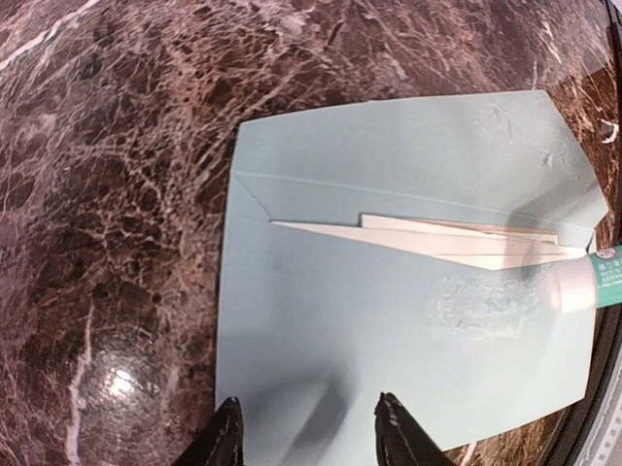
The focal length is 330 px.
**Judged from the camera's view, is the sentence 'the small white cap @ <570, 285> is not on the gripper's right' true or false?**
False

**If the small white cap @ <570, 285> were pushed straight toward the envelope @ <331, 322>, which way would it move from the camera's view, right or left?**
Left

